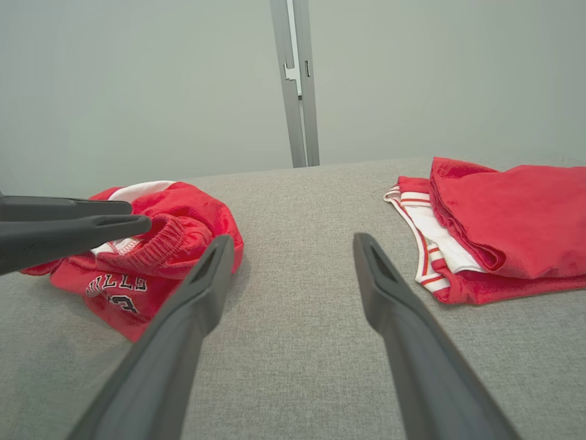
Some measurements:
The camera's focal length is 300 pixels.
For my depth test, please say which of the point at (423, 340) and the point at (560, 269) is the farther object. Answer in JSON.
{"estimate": "point at (560, 269)"}
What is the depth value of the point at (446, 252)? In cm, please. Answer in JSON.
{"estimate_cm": 25.8}
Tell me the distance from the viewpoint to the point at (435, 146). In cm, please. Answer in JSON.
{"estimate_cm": 79.0}
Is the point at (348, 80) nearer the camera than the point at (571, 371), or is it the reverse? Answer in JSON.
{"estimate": "point at (571, 371)"}
